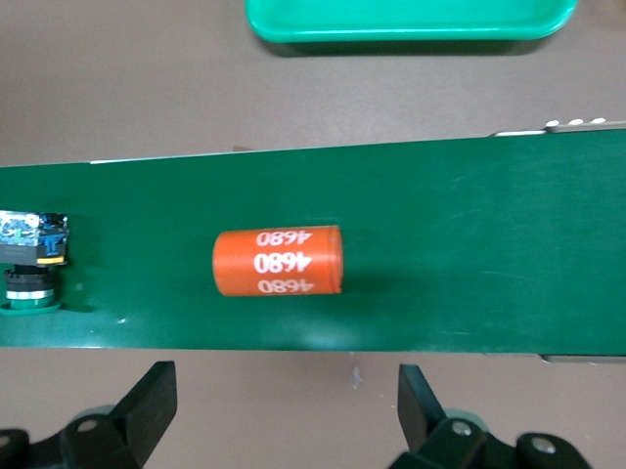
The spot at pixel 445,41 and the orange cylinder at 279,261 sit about 9 inches from each other.
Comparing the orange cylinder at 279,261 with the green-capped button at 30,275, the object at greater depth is the green-capped button.
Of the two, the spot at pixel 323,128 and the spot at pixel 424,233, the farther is the spot at pixel 323,128.
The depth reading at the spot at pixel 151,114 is 14 inches.
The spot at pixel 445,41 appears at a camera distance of 12 inches.
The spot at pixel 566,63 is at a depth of 12 inches.
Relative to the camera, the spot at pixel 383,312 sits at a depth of 11 inches.
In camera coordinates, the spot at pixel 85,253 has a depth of 12 inches.
